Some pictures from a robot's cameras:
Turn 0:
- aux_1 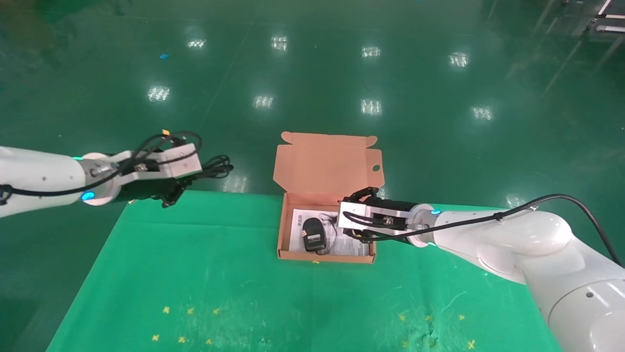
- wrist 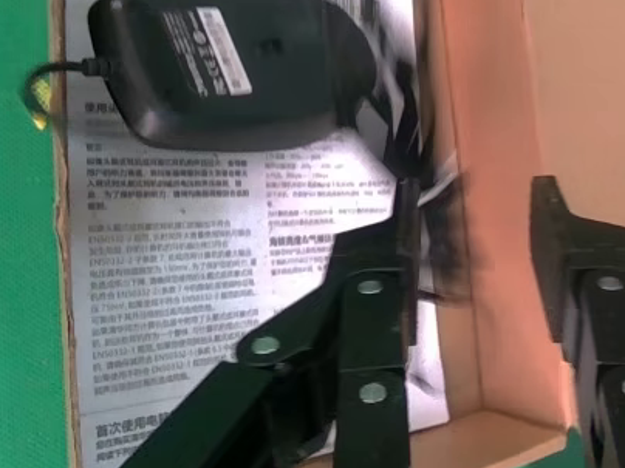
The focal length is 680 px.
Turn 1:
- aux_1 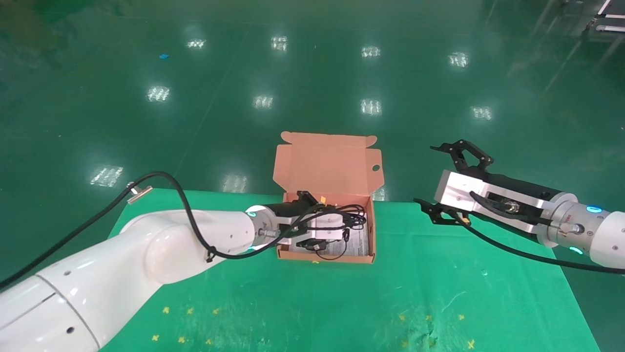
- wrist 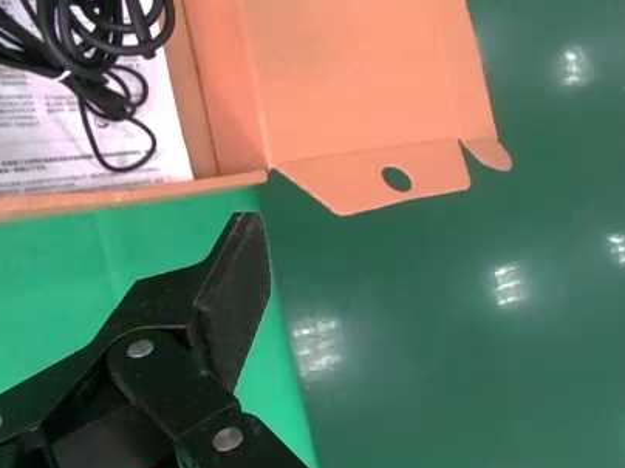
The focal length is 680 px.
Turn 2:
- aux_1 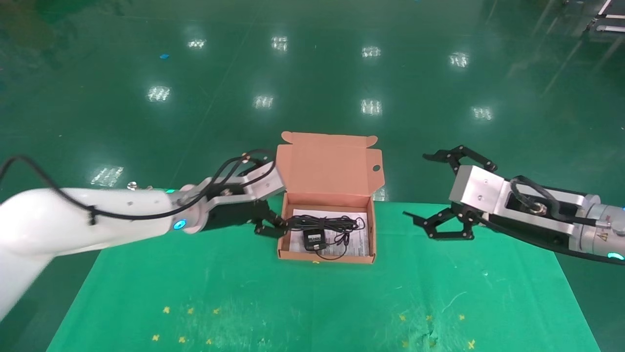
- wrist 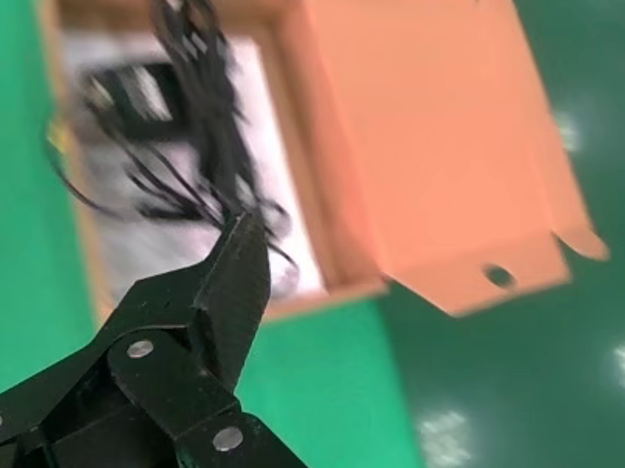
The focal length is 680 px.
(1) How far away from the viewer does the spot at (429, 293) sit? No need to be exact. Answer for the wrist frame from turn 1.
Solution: about 24 in
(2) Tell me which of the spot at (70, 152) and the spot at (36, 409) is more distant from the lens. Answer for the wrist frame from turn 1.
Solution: the spot at (70, 152)
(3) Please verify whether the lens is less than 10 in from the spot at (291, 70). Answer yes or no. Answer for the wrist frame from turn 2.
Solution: no
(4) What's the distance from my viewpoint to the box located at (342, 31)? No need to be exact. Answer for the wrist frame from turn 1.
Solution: about 19 in
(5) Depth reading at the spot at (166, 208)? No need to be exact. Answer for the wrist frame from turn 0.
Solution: about 10 in
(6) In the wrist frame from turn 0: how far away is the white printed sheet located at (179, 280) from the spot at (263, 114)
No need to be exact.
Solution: about 3 in
